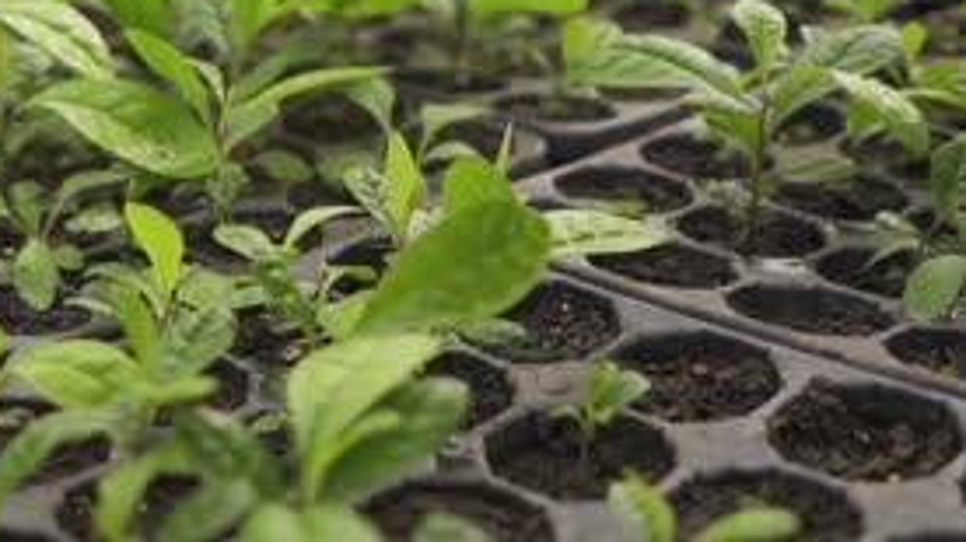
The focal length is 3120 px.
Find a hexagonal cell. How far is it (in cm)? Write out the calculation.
Pixel: (866, 431)
Edge pixels: (771, 424), (960, 442)
Apparent size = √((960 − 771)² + (442 − 424)²) = 190 px
Actual size ≈ 5.1 cm
Depth = focal length × actual size ÷ apparent size = 3120 × 5.1 ÷ 190 = 83.7 cm
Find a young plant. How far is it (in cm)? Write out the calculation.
Pixel: (761, 89)
Edge pixels: (568, 57), (922, 117)
Apparent size = √((922 − 568)² + (117 − 57)²) = 359 px
Actual size ≈ 10.7 cm
Depth = focal length × actual size ÷ apparent size = 3120 × 10.7 ÷ 359 = 93.0 cm
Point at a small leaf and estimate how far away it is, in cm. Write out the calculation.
Pixel: (134, 124)
Edge pixels: (50, 89), (218, 159)
Apparent size = √((218 − 50)² + (159 − 89)²) = 182 px
Actual size ≈ 5.4 cm
Depth = focal length × actual size ÷ apparent size = 3120 × 5.4 ÷ 182 = 92.6 cm
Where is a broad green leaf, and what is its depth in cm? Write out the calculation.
Pixel: (463, 271)
Edge pixels: (358, 323), (547, 229)
Apparent size = √((547 − 358)² + (323 − 229)²) = 211 px
Actual size ≈ 5.4 cm
Depth = focal length × actual size ÷ apparent size = 3120 × 5.4 ÷ 211 = 79.8 cm
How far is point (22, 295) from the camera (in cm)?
89.9
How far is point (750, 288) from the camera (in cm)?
92.0
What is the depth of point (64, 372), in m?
0.794
